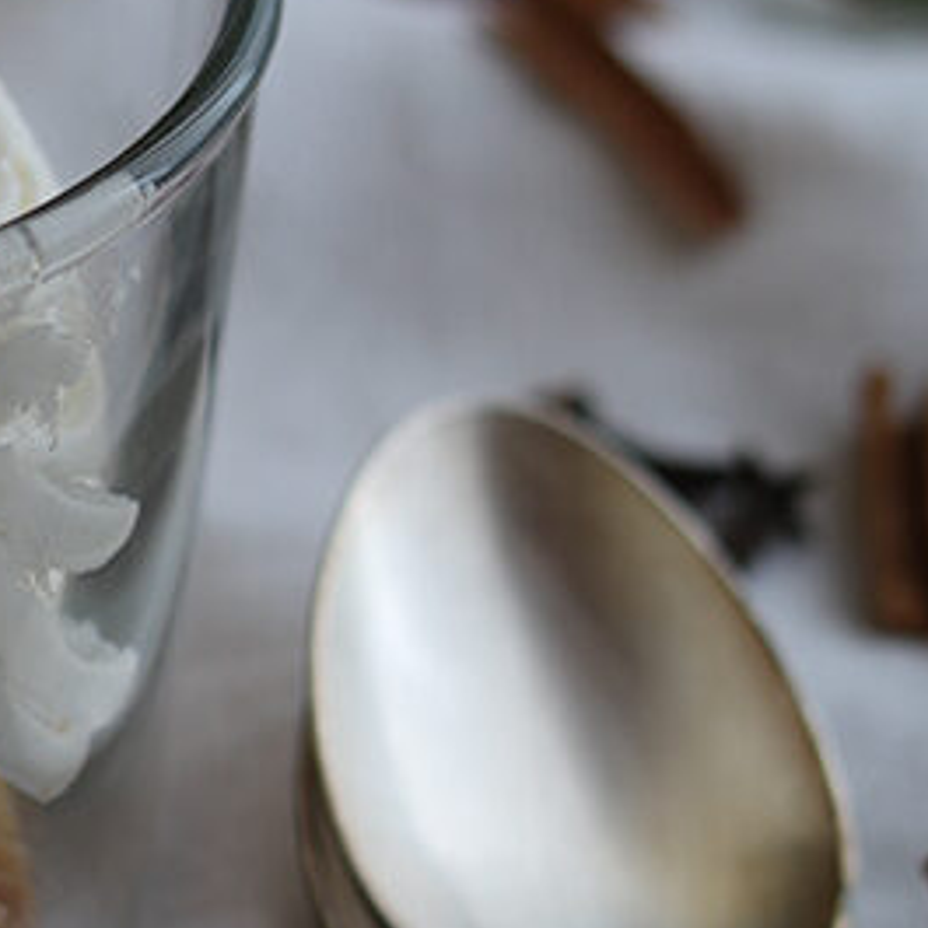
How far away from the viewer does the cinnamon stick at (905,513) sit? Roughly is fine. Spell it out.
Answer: Fifteen inches
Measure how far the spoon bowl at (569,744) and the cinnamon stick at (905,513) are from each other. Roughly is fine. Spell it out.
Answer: Two inches
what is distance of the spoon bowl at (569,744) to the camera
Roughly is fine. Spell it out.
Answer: Fourteen inches
